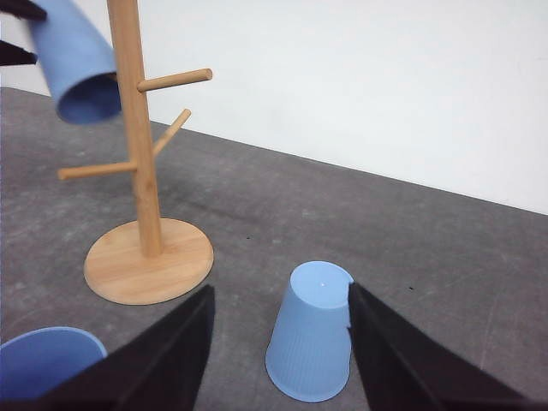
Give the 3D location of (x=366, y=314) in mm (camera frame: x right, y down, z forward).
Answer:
(22, 29, 101)

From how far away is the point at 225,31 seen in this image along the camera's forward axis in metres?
0.711

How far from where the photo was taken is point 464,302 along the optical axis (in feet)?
1.567

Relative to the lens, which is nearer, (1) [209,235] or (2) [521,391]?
(2) [521,391]

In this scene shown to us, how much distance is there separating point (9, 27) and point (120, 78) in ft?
2.336

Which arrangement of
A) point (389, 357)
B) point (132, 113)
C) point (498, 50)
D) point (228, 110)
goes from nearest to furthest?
point (389, 357) < point (132, 113) < point (498, 50) < point (228, 110)

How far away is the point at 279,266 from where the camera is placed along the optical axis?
1.639 ft

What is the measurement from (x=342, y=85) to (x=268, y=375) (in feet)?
1.661

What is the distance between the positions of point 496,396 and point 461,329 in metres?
0.423

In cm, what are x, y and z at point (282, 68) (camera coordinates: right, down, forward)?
(0.1, -25.0, 71.0)

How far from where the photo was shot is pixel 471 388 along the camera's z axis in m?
0.070

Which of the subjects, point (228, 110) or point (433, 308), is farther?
point (228, 110)

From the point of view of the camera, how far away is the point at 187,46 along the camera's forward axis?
29.55 inches

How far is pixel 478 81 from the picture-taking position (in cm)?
61.8

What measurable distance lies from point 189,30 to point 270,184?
336mm

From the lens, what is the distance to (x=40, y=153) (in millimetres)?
687

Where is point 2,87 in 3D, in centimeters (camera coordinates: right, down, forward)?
(-67.8, -28.3, 93.9)

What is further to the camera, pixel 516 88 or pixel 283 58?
pixel 283 58

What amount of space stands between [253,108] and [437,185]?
380mm

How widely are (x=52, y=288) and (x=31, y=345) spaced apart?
0.188 metres

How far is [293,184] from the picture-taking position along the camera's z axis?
26.73 inches

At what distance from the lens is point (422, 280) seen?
50.4 centimetres

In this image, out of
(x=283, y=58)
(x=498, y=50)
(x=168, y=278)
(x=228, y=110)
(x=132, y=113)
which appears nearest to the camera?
(x=132, y=113)
